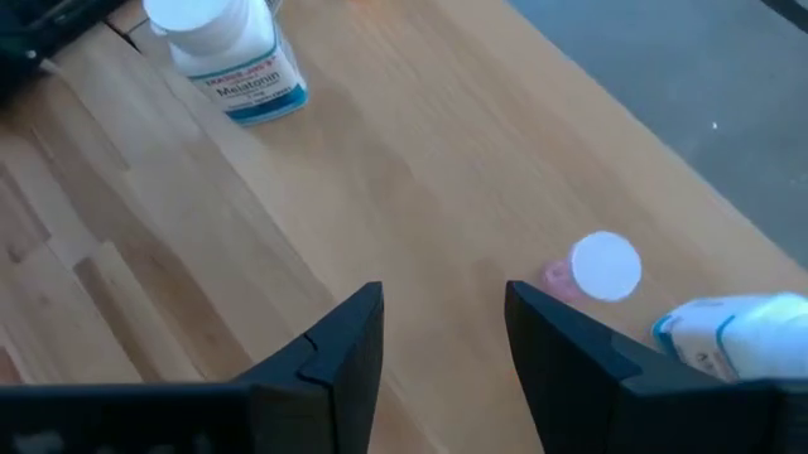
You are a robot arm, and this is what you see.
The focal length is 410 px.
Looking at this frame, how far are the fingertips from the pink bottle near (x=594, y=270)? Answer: It measures 7.5 centimetres.
